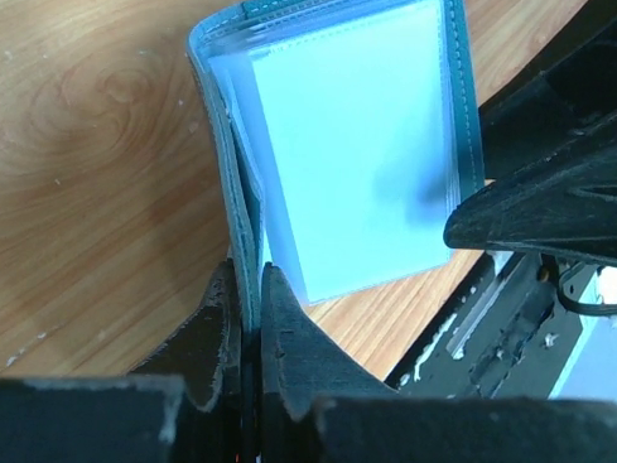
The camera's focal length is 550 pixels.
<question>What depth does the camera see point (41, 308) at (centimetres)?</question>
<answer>Depth: 14.5 cm.</answer>
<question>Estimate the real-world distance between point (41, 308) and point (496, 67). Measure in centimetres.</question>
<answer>approx 27.0 cm</answer>
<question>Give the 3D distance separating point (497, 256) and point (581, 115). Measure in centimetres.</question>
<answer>Just about 15.3 cm.</answer>
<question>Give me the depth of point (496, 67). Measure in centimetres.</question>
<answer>I'd say 31.3 cm.</answer>
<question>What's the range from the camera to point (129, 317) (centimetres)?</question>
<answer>It's 16.4 cm away.</answer>
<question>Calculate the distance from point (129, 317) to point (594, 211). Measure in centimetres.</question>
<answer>Around 14.0 cm.</answer>
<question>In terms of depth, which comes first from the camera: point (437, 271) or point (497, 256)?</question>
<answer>Point (437, 271) sits closer.</answer>
